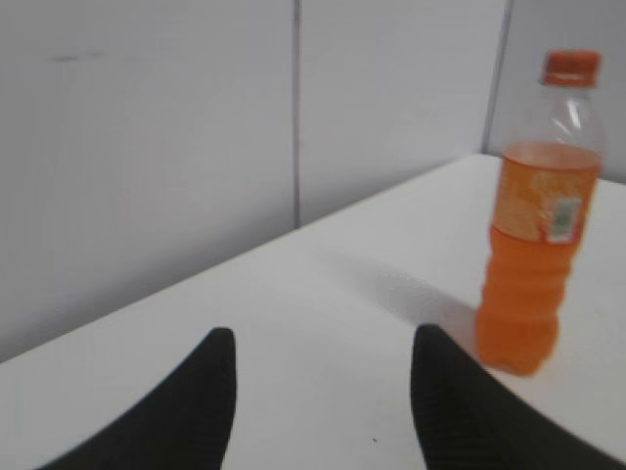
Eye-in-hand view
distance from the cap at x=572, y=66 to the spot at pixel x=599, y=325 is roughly 250 millimetres
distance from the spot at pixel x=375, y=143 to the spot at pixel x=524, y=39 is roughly 310 millimetres
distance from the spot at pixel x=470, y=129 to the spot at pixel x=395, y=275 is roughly 419 millimetres
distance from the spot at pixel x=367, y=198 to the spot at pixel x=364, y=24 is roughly 249 millimetres
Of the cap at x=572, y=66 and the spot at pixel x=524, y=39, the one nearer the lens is the cap at x=572, y=66.
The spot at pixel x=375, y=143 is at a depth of 711 millimetres.
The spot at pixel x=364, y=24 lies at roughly 610 millimetres from the camera.
